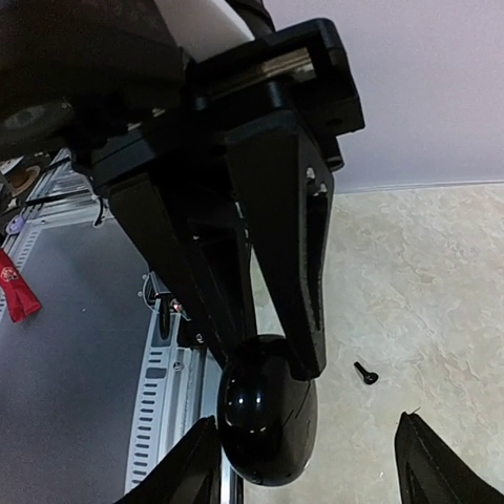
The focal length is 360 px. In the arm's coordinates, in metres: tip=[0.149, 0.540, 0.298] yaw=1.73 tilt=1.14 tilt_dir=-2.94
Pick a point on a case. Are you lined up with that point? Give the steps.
Case: at (268, 420)
Spot straight below the gripper: (310, 440)
Gap right in the image ~ -0.011 m
Gap up in the image ~ 0.003 m
Image right, in the arm's axes = (cos(yaw), sin(yaw)) = (cos(1.73), sin(1.73)) = (-0.159, 0.987)
Image up, in the arm's axes = (-sin(yaw), cos(yaw)) = (-0.987, -0.159)
Move = gap right * image right + gap up * image up = -0.011 * (-0.159, 0.987) + 0.003 * (-0.987, -0.159) = (-0.001, -0.011) m
Goal = tip + move = (0.149, 0.540) + (-0.001, -0.011) = (0.148, 0.529) m
Length of the move = sqrt((-0.001)**2 + (-0.011)**2) = 0.011 m
Lined up (within 0.02 m)? 0.011 < 0.02, so yes
